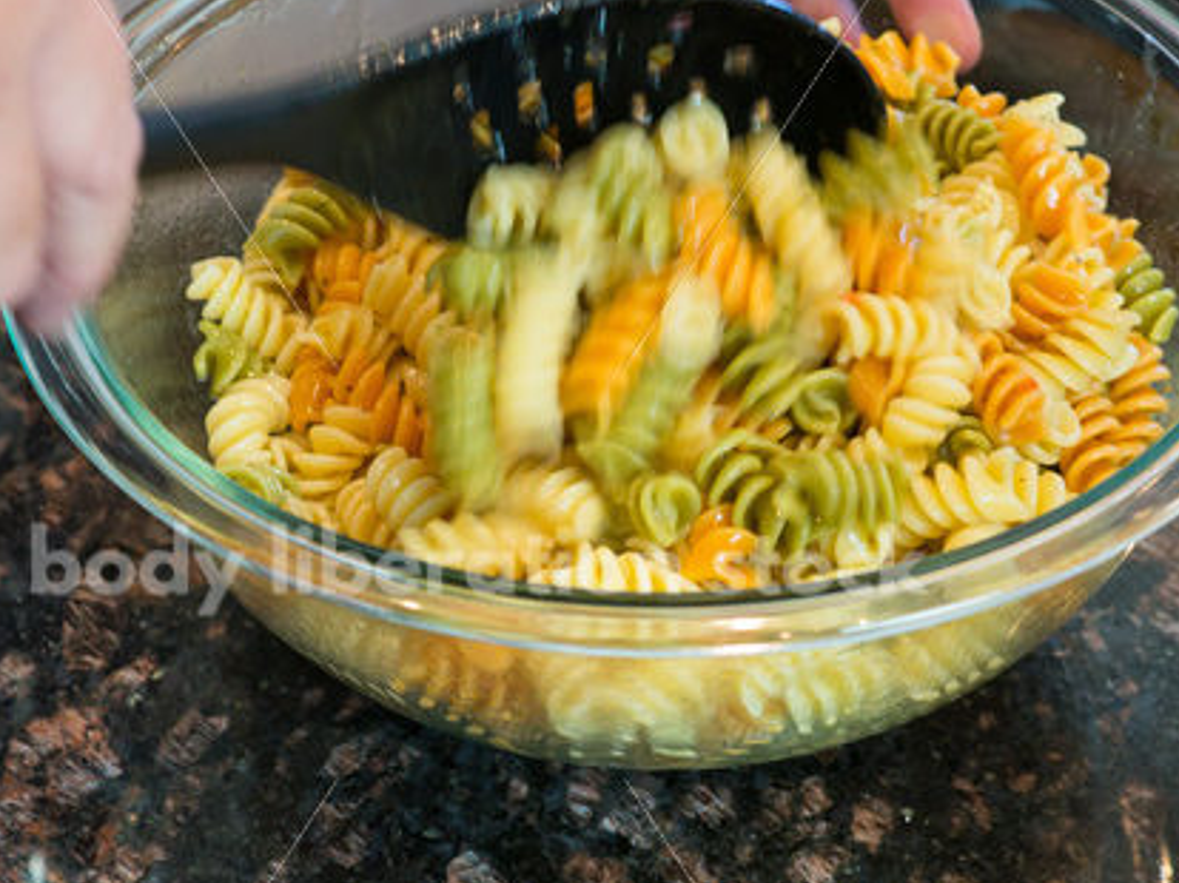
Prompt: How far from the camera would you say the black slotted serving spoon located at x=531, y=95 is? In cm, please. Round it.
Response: About 54 cm

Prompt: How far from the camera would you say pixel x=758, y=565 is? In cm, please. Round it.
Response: About 49 cm

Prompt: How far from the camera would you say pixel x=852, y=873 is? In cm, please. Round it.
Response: About 49 cm

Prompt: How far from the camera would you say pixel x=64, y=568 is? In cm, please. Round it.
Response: About 55 cm

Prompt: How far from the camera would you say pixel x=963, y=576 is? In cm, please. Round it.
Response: About 44 cm

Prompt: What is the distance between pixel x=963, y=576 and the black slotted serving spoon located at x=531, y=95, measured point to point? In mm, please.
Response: About 157 mm

